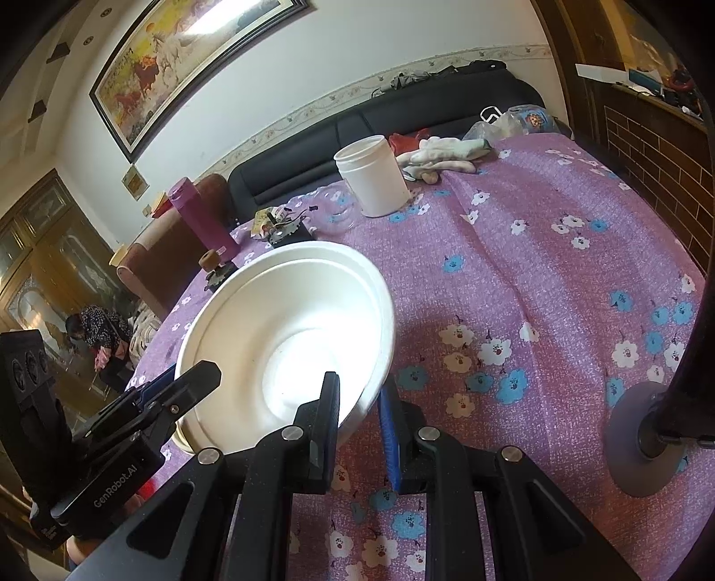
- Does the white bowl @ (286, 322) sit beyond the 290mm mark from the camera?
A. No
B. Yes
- A
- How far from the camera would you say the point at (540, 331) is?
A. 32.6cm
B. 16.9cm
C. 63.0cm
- B
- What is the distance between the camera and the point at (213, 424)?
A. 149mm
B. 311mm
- A
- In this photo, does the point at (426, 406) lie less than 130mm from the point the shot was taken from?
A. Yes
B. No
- B
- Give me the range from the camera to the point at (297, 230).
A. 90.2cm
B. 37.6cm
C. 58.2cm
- B
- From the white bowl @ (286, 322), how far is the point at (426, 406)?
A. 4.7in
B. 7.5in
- A
